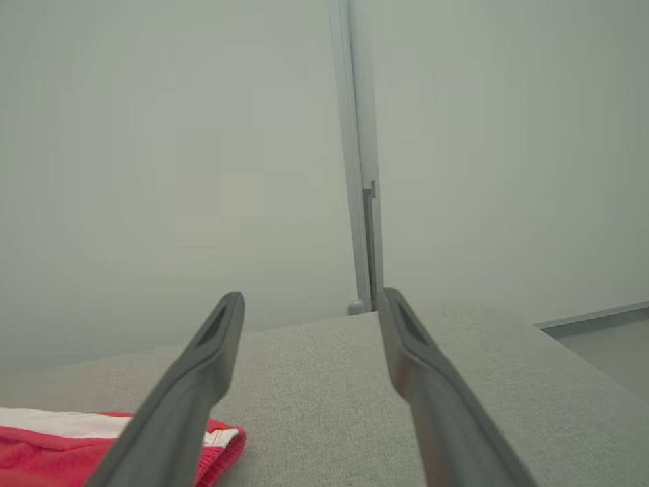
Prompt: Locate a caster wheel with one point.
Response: No caster wheel in view, so I can't say.

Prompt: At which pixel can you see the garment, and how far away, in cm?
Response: x=29, y=446, 26.7 cm

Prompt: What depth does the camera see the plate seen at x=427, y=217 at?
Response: This photo doesn't show any plate.

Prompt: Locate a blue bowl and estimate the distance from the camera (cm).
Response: I can't answer that: there isn't a blue bowl in the photo.

